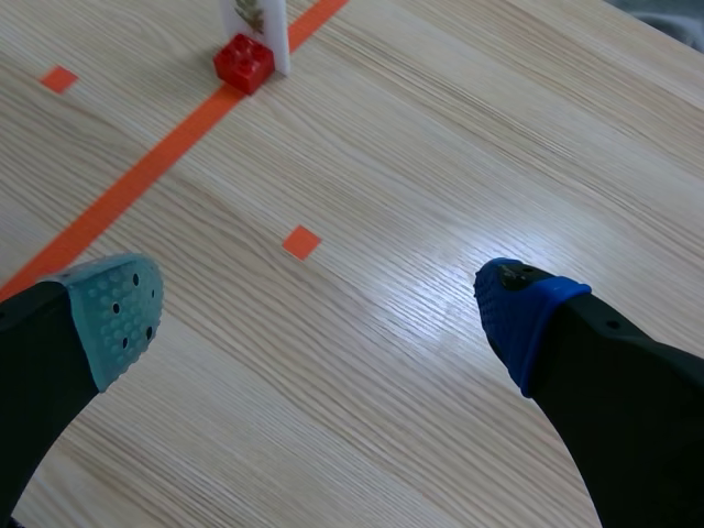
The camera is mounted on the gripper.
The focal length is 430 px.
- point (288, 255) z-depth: 29cm
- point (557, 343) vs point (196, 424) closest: point (557, 343)
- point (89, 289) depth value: 9cm
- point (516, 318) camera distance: 10cm
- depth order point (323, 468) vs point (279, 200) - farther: point (279, 200)
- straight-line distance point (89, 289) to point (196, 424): 18cm
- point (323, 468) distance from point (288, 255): 13cm
